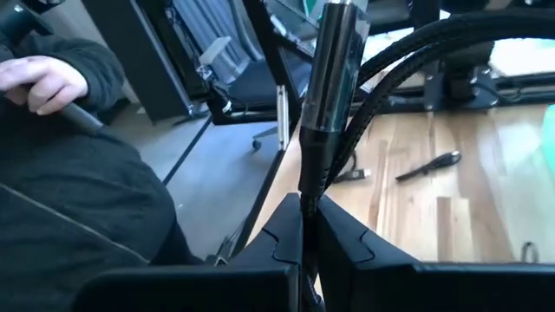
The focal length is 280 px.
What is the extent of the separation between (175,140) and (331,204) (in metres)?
2.822

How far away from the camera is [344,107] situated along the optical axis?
8.4 cm

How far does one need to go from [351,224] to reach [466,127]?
0.574 metres

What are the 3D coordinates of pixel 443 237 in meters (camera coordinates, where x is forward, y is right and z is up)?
(0.415, 0.239, -0.120)

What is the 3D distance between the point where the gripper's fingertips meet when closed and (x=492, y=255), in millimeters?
400

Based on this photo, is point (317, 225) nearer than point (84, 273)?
Yes

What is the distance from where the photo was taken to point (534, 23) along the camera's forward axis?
0.255 ft

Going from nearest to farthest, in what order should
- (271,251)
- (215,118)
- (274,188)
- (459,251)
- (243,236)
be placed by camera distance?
(271,251)
(459,251)
(243,236)
(274,188)
(215,118)

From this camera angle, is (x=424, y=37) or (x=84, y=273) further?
(x=84, y=273)

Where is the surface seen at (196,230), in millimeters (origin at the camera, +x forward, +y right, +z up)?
(1772, -547, -466)

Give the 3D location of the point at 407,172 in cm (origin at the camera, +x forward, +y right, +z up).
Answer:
(51.4, 22.8, -3.0)

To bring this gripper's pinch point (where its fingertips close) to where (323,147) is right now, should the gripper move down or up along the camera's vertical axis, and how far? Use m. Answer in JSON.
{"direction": "up", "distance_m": 0.021}

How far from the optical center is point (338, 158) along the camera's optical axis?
9.2cm

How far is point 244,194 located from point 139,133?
189.0 cm

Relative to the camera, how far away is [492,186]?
44.2 cm

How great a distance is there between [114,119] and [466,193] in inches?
162.45

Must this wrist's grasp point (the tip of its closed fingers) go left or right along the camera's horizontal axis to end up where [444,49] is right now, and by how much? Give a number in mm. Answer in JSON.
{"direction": "right", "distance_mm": 40}

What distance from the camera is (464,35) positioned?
0.083 m

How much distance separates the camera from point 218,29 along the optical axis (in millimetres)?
2837

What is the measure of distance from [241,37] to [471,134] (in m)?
1.562

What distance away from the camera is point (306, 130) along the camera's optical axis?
8.5 centimetres

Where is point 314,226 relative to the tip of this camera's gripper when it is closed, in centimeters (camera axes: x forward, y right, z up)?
(-2.0, -0.1, -0.4)

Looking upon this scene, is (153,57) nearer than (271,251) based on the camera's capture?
No

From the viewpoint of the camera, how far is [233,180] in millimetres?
1974

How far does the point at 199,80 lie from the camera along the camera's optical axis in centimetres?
75.7

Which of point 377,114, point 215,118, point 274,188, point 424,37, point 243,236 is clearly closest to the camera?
point 424,37

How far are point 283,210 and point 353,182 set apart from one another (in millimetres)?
475
